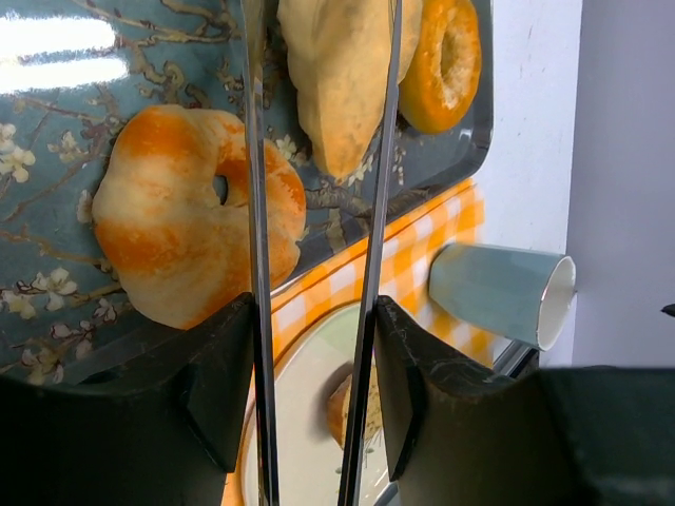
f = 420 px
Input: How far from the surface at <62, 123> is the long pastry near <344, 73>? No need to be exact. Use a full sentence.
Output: distance from the long pastry near <344, 73> to the surface at <62, 123> is roughly 14 cm
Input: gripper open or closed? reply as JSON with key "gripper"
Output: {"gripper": "open"}
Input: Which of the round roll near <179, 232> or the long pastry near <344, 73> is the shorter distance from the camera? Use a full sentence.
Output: Depth-wise, of the round roll near <179, 232> and the long pastry near <344, 73>, the nearer is the round roll.
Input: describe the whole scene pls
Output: Several golden-brown pastries sit on a dark tray with a floral branch pattern. Next to it, an orange and white checked cloth lies under a light plate holding a piece of bread, and a pale blue cup lies on its side. The gripper's dark jaws and two thin metal strips reach in over the scene.
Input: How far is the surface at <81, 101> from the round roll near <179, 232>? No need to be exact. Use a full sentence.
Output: The distance of the surface at <81, 101> from the round roll near <179, 232> is about 7 cm.
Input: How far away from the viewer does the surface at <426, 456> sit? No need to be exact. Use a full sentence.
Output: From the lens, the surface at <426, 456> is about 7 cm away.
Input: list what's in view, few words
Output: pastries, floral tray, checked cloth, plate, bread piece, blue cup
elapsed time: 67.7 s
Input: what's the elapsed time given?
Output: The elapsed time is 67.7 s.
